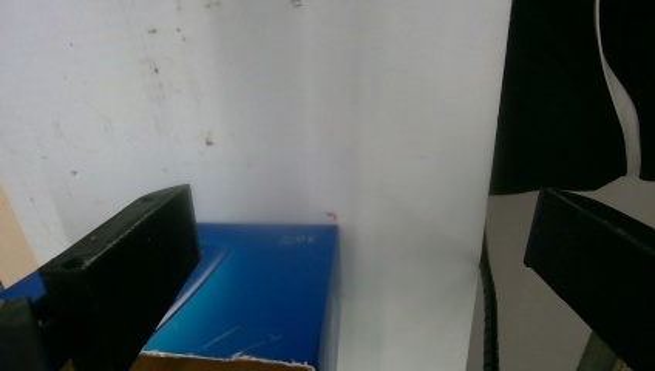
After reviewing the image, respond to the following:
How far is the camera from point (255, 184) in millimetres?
327

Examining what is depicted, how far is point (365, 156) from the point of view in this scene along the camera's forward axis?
304 mm

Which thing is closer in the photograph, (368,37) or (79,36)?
(368,37)

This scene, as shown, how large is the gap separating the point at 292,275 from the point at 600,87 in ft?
1.154

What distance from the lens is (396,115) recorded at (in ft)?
0.940

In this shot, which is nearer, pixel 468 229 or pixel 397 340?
pixel 468 229

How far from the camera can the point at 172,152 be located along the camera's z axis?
1.062 feet

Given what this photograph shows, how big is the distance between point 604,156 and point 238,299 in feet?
1.318

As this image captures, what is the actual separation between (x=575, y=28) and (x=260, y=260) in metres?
0.368

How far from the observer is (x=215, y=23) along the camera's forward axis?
0.903 feet

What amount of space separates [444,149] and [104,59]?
1.026 ft

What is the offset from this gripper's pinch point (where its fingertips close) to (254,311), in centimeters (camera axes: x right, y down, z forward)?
(-5.9, 7.9, 11.4)

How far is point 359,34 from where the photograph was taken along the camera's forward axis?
0.266m

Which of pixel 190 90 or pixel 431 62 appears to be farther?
pixel 190 90

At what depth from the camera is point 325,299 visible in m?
0.236

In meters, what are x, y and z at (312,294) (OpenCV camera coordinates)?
(-0.009, 0.079, 0.241)

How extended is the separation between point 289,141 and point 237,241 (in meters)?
0.106

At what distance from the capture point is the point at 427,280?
0.348m

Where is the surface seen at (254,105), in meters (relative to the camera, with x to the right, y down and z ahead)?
(-0.064, -0.070, 0.298)

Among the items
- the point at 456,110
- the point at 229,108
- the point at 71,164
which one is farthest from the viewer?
the point at 71,164

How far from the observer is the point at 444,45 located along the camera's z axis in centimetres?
26.2

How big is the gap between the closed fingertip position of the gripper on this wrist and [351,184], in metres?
0.204

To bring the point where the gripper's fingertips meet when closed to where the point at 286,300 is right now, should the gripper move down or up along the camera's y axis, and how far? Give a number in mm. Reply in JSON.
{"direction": "down", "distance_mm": 75}

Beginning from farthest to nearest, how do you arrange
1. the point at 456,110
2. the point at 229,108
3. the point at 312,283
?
the point at 229,108 > the point at 456,110 > the point at 312,283

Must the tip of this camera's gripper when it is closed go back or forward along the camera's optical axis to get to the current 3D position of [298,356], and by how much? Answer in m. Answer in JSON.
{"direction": "forward", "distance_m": 0.079}

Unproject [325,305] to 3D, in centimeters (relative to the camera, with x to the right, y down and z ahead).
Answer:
(-0.1, 8.3, 23.1)

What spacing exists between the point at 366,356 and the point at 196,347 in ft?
0.849
